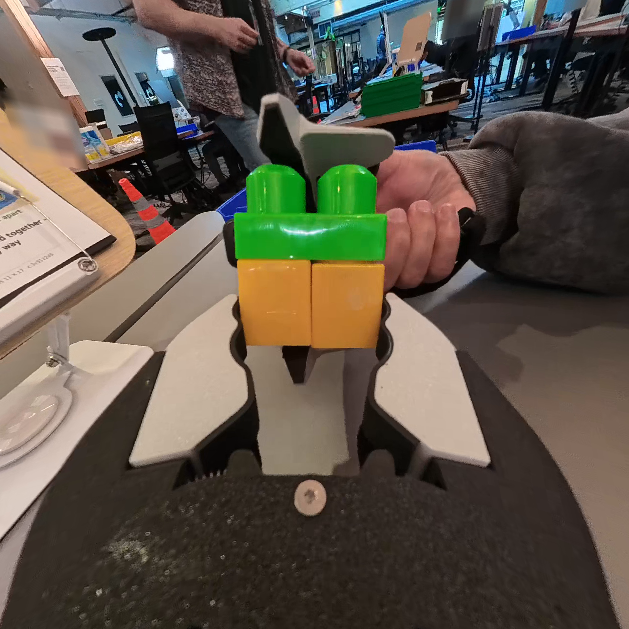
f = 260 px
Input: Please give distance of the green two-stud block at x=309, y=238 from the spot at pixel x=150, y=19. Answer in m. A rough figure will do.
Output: Around 1.49 m.
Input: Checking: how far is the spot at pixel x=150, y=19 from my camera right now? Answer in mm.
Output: Around 970 mm.
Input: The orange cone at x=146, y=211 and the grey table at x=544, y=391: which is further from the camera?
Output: The orange cone.
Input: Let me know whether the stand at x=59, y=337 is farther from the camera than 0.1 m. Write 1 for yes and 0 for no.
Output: 1
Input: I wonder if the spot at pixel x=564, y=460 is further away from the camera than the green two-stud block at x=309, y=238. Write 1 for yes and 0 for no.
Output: 1
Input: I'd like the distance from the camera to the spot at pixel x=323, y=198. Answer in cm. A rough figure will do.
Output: Around 12 cm.
